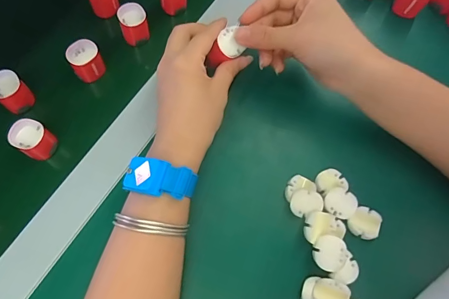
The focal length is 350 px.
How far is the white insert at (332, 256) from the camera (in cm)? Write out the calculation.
Edge pixels: (342, 239), (319, 267)
Actual span ~ 3.0 cm
Apparent span = sqrt((342 - 319)**2 + (267 - 239)**2) = 36 px
Distance = focal length * actual span / apparent span = 350 * 3.0 / 36 = 29.2 cm
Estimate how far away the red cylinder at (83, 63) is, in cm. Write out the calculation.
Edge pixels: (75, 41), (98, 79)
Actual span ~ 4.6 cm
Apparent span = sqrt((98 - 75)**2 + (79 - 41)**2) = 44 px
Distance = focal length * actual span / apparent span = 350 * 4.6 / 44 = 36.6 cm
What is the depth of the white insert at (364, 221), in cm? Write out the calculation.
Edge pixels: (347, 219), (379, 233)
Actual span ~ 3.0 cm
Apparent span = sqrt((379 - 347)**2 + (233 - 219)**2) = 35 px
Distance = focal length * actual span / apparent span = 350 * 3.0 / 35 = 30.0 cm
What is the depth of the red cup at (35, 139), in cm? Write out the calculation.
Edge pixels: (11, 125), (54, 152)
Actual span ~ 4.7 cm
Apparent span = sqrt((54 - 11)**2 + (152 - 125)**2) = 51 px
Distance = focal length * actual span / apparent span = 350 * 4.7 / 51 = 32.3 cm
